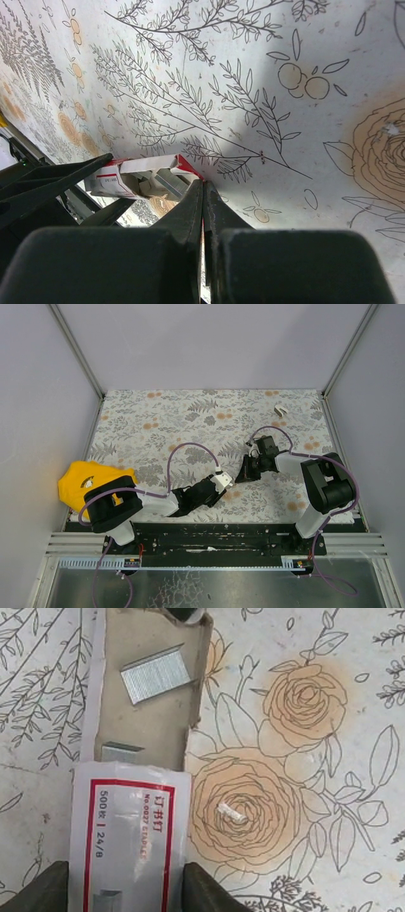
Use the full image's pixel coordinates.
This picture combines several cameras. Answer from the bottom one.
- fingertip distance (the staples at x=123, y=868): 0.8 inches
